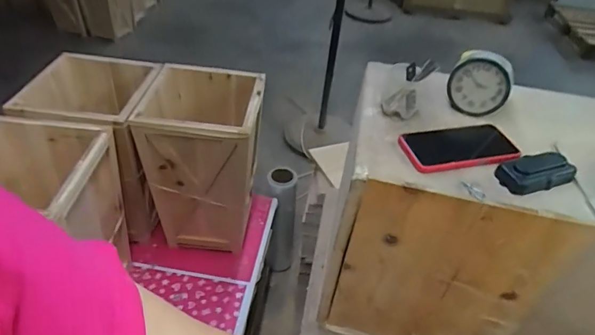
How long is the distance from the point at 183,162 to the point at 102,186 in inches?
6.81

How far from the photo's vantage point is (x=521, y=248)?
0.547 meters

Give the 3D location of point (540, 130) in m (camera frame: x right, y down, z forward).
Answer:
(0.364, -0.055, 0.629)

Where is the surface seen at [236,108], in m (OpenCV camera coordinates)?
(-0.156, -0.150, 1.073)

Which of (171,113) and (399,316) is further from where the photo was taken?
(171,113)

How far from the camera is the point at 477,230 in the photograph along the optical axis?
1.775 ft

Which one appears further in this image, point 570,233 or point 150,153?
point 150,153

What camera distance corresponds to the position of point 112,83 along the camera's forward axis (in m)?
1.050

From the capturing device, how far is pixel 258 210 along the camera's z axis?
129.6 centimetres

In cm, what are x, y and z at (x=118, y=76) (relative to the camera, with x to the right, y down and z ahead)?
(-43.8, -22.3, 102.5)

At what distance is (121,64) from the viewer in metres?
0.983

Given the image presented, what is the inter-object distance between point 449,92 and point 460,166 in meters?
0.150

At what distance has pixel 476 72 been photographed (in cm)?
64.9

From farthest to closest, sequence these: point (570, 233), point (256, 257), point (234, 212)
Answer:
point (256, 257), point (234, 212), point (570, 233)

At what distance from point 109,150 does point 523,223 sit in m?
0.752

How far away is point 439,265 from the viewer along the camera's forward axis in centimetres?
59.5

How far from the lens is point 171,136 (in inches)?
34.87

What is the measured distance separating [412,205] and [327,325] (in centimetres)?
34.0

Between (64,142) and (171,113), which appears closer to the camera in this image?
(64,142)

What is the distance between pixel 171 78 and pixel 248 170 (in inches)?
11.35

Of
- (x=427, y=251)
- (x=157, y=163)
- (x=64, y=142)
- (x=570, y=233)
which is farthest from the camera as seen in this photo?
(x=157, y=163)

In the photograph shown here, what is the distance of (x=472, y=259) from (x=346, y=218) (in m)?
0.180

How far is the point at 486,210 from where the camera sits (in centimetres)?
52.1
